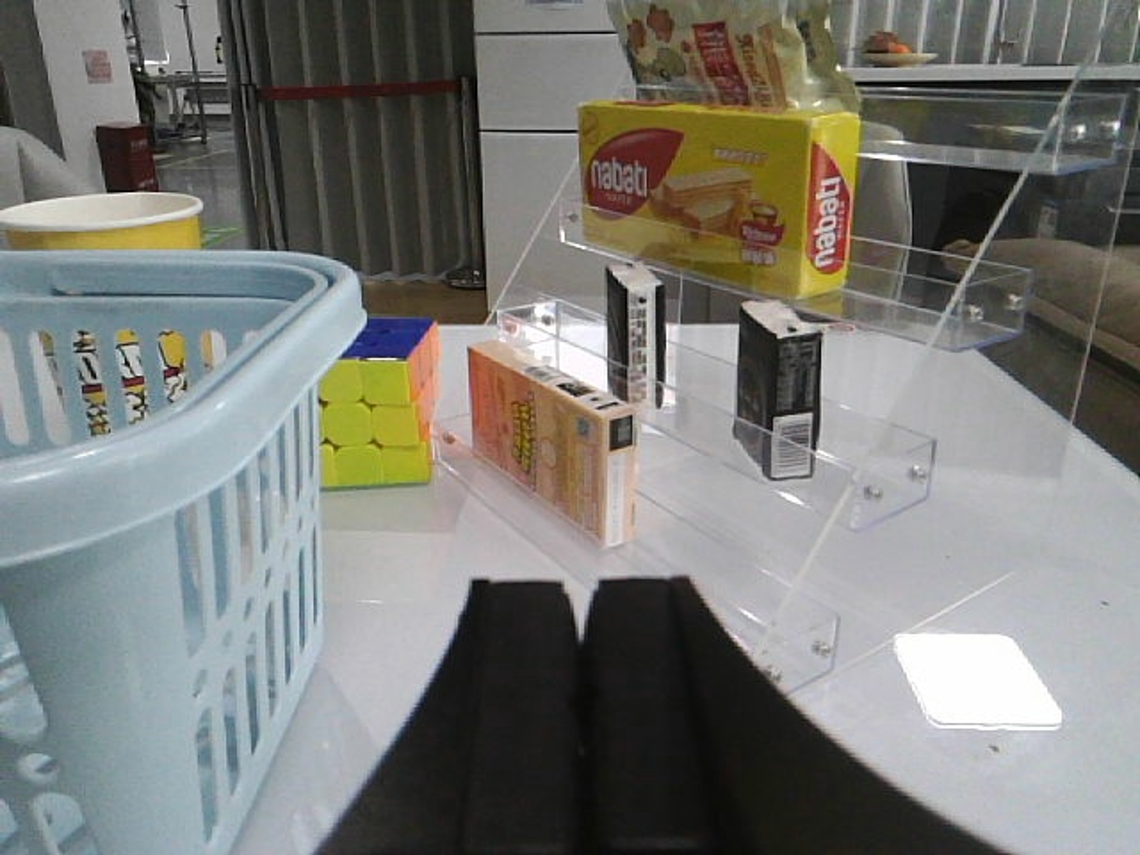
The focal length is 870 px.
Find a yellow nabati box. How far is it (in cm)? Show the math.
Location: (731, 195)
Opposite edges: (710, 276), (720, 107)
Size in the image = sqrt((720 - 710)^2 + (276 - 107)^2) = 169 px
Physical size ≈ 9.1 cm
Distance = focal length * physical size / size in the image = 870 * 9.1 / 169 = 46.8 cm
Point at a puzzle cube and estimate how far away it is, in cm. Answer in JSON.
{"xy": [378, 392], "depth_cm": 55.5}
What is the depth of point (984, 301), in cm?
38.2
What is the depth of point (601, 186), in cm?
56.9
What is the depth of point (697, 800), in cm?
7.8
